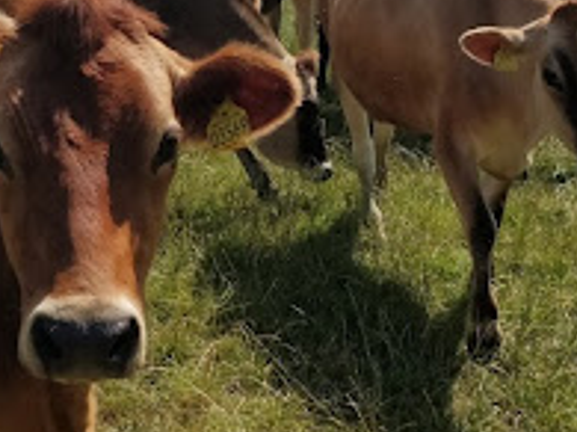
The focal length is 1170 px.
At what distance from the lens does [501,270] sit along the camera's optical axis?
23.5ft

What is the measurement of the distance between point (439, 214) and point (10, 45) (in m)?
5.59

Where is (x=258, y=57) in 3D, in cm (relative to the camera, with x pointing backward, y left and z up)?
(-286, 7, 39)

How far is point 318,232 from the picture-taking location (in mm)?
7710

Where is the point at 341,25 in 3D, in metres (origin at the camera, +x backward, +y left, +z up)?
(-8.09, -0.36, 1.32)

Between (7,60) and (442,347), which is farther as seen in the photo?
(442,347)

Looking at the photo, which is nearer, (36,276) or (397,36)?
(36,276)

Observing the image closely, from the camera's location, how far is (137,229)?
8.74 feet

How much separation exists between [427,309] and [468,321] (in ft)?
1.20

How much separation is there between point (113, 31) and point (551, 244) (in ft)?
16.8

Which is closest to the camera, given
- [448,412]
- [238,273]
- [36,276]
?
[36,276]

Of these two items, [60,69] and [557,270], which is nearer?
[60,69]

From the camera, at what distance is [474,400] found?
18.4 feet

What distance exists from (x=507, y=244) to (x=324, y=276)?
4.40 ft

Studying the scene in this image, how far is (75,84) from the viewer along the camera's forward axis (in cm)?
260

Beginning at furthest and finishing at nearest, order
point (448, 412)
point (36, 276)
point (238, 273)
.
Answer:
point (238, 273) > point (448, 412) > point (36, 276)

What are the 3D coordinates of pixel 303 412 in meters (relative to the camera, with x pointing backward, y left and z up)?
(-5.48, -0.06, -0.90)

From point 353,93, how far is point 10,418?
18.5ft

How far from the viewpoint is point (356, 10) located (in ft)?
25.6

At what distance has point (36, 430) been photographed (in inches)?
117

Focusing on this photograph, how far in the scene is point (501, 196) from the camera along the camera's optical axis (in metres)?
6.76

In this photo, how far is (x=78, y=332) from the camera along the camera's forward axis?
2.32 m

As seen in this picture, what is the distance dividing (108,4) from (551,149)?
7120 millimetres
